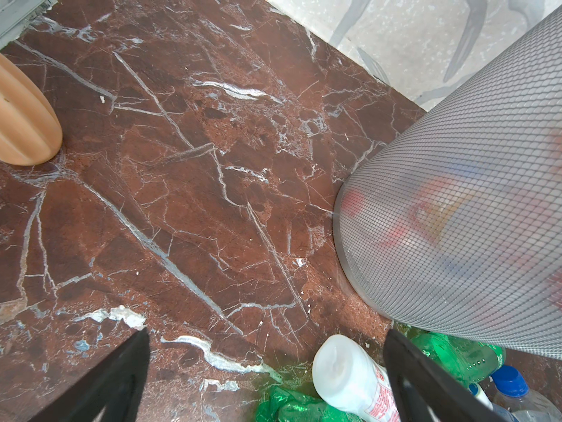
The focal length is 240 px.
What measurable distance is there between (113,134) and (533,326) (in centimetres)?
38.2

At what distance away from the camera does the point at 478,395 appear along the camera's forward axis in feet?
0.908

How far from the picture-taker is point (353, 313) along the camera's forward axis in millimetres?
297

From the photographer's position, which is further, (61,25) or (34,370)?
(61,25)

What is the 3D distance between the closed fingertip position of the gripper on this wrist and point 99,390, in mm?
54

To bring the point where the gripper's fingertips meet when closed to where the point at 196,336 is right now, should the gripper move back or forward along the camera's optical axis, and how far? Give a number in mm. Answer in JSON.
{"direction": "forward", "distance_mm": 129}

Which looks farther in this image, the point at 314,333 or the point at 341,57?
the point at 341,57

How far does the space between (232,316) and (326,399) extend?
0.110 m

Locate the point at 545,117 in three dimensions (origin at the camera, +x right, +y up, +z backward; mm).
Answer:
(142, 47, -137)

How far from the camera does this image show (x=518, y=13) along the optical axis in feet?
1.170

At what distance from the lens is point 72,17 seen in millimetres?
256

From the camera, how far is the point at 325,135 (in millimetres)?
359

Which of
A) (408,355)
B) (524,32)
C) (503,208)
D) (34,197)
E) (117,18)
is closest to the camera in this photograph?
(408,355)

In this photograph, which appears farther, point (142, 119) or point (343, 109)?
point (343, 109)

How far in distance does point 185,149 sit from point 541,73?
0.938 ft

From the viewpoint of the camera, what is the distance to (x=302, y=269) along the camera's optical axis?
0.940 ft

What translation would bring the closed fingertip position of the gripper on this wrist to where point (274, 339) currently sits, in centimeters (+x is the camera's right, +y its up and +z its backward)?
(0.0, -7.7, -15.7)

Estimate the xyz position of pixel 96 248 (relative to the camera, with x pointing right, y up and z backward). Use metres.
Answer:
(-0.172, -0.032, -0.209)

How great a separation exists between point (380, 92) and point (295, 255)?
13.16 inches

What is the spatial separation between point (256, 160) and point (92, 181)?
177 millimetres

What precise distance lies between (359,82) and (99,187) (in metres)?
0.420

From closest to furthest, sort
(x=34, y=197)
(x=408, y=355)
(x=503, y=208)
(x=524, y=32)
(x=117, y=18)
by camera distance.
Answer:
(x=408, y=355)
(x=503, y=208)
(x=34, y=197)
(x=117, y=18)
(x=524, y=32)

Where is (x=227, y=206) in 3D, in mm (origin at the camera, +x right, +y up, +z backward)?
(-62, 5, -270)

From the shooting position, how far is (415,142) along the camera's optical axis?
230 millimetres

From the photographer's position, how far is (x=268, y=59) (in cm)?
35.5

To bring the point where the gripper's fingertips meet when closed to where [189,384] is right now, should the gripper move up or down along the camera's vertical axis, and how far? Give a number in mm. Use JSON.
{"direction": "down", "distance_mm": 97}

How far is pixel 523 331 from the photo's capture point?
17.6cm
